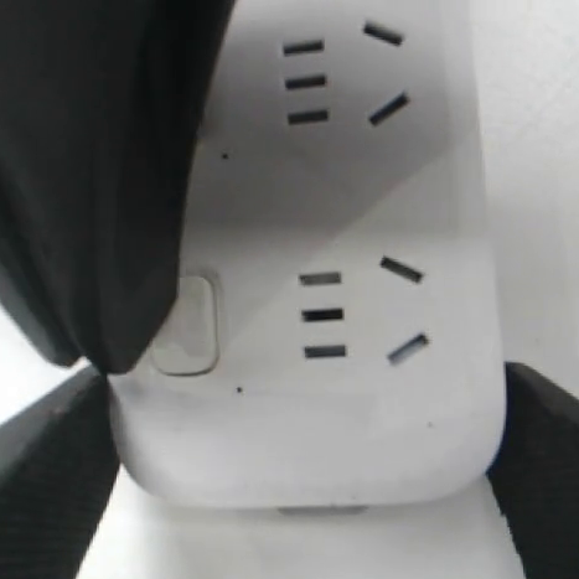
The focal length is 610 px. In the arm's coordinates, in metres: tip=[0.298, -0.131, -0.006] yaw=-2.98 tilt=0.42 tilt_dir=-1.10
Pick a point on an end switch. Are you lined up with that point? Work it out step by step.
End switch: at (189, 326)
Going straight down, the gripper lands at: (311, 432)
Gap right in the image ≈ -0.019 m
Gap up in the image ≈ 0.021 m
Image right, in the arm's axes = (cos(yaw), sin(yaw)) = (cos(-2.98), sin(-2.98)) = (-0.987, -0.161)
Image up, in the arm's axes = (-sin(yaw), cos(yaw)) = (0.161, -0.987)
Move = gap right × image right + gap up × image up = -0.019 × (-0.987, -0.161) + 0.021 × (0.161, -0.987) = (0.022, -0.018) m
Goal = tip + move = (0.298, -0.131) + (0.022, -0.018) = (0.320, -0.149) m
Distance to move = √(0.022² + (-0.018)²) = 0.028 m
Lined up (within 0.02 m)? 0.028 ≥ 0.02, so no
